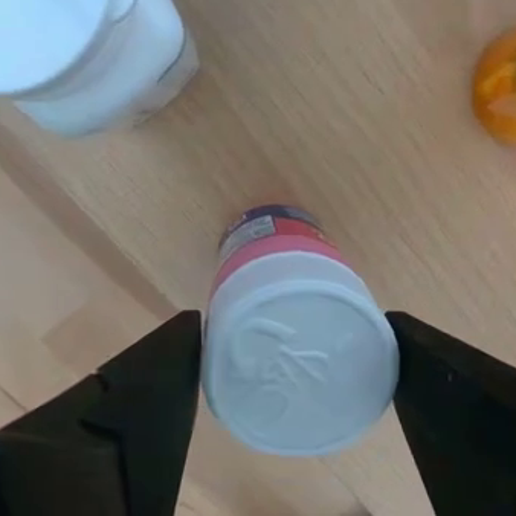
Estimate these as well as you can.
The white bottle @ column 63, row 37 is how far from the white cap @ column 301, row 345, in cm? 6.3 cm
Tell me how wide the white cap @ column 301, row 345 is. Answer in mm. 36 mm
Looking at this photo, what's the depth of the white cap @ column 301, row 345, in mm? 90 mm
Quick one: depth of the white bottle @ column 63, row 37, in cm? 7.2 cm
